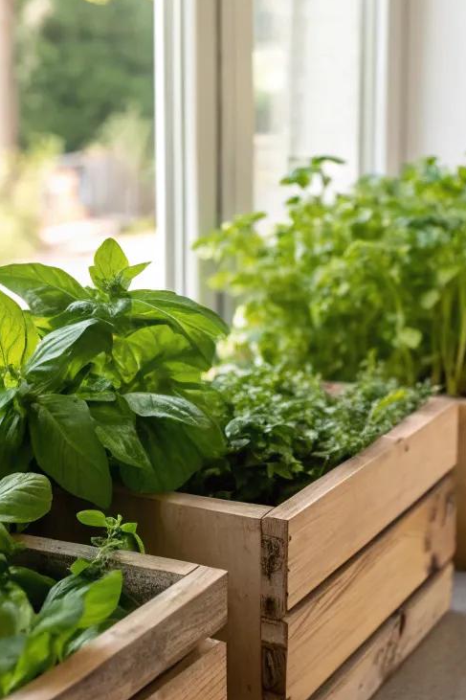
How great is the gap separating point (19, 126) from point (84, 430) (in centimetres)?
732

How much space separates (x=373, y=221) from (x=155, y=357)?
0.46 meters

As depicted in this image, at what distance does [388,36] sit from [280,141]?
33 cm

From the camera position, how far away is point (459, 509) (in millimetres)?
1278

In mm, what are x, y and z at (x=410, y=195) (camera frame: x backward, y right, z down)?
(-1422, 190, -165)

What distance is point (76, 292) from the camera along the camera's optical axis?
0.90 metres

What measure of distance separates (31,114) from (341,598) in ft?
23.6

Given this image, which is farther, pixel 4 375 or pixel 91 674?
pixel 4 375

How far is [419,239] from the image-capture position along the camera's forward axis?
49.0 inches

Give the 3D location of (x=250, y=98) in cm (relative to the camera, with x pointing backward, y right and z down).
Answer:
(-159, 2, -30)

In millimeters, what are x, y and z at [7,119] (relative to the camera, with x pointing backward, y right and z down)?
(-7687, -1298, -1327)

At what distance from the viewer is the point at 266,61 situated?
5.53 feet

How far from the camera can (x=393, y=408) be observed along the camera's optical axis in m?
1.09

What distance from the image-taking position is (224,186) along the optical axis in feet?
5.18

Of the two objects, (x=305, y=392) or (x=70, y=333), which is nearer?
(x=70, y=333)

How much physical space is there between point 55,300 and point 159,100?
0.69 meters

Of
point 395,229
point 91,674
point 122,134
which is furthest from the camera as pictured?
point 122,134

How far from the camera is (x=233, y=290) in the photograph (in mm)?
1369

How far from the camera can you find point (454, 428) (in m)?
1.14

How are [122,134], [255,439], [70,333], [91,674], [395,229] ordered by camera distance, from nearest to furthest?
1. [91,674]
2. [70,333]
3. [255,439]
4. [395,229]
5. [122,134]

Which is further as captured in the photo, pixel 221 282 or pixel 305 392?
pixel 221 282

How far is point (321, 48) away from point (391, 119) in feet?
0.72

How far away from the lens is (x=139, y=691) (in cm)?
73
